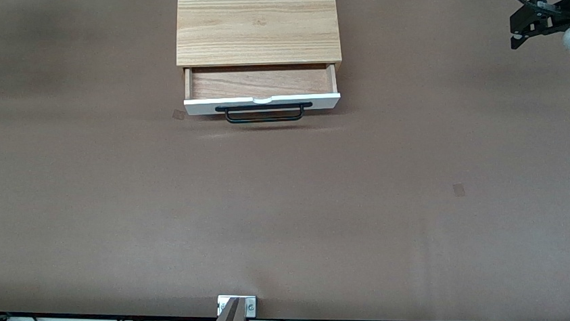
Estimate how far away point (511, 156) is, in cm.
107.3
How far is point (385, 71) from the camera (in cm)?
114.7
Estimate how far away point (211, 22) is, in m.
0.950
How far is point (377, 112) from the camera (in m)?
1.109
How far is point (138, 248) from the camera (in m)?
1.007
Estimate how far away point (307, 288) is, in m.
0.980
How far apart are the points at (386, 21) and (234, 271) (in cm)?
75.3
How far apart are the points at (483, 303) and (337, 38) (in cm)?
66.2
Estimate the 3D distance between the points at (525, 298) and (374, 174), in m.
0.407
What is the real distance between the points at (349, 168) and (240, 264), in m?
0.342
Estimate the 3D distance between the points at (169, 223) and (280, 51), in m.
0.471
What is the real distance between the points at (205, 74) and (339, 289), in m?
0.564
